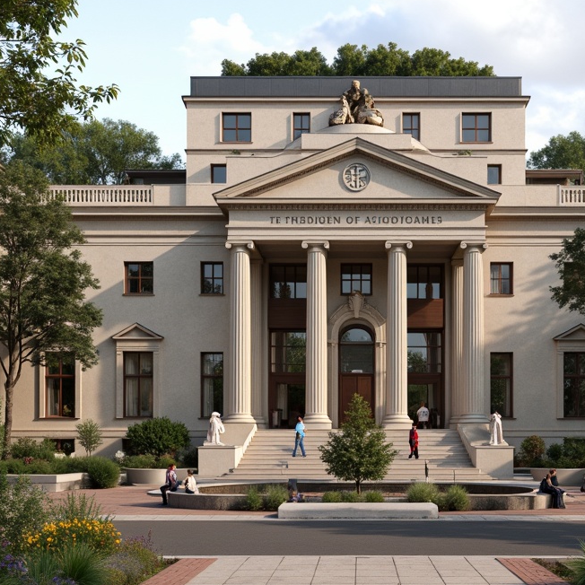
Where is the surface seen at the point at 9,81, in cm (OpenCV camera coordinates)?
(-467, -350, 1638)

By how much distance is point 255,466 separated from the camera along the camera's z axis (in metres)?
38.5

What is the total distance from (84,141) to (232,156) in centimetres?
3497

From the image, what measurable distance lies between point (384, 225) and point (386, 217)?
397 mm

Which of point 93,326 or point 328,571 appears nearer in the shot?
point 328,571

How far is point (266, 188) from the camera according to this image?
42.8 m

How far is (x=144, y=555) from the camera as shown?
1565 centimetres

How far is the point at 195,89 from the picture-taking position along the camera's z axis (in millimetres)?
52187

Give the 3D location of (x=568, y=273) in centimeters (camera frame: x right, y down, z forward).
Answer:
(1183, -83, 4086)

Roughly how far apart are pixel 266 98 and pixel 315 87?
9.19 ft

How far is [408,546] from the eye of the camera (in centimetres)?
1906

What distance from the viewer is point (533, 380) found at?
148 feet

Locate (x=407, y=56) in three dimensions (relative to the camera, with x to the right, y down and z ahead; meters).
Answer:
(8.37, -17.10, 69.89)

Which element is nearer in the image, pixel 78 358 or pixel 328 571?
pixel 328 571

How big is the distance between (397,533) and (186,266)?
27.1 meters

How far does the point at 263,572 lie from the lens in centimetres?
1556

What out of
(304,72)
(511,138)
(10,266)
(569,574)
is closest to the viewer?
(569,574)

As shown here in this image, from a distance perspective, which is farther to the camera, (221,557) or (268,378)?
(268,378)

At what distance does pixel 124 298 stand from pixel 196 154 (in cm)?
865

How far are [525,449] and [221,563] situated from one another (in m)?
27.8

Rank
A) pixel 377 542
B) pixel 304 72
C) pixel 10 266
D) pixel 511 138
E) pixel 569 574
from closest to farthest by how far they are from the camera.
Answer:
pixel 569 574 → pixel 377 542 → pixel 10 266 → pixel 511 138 → pixel 304 72

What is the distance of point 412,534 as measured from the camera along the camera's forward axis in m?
21.4

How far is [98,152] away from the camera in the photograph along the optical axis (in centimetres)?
7908
